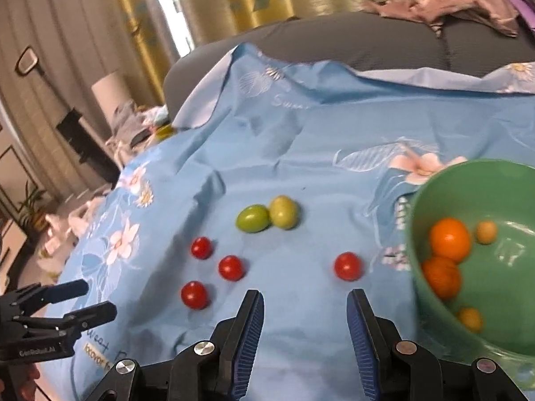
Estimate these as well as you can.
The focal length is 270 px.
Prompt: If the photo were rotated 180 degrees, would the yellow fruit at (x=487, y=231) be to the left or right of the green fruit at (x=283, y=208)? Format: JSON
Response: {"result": "left"}

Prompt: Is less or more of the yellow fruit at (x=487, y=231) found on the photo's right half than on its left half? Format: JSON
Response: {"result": "more"}

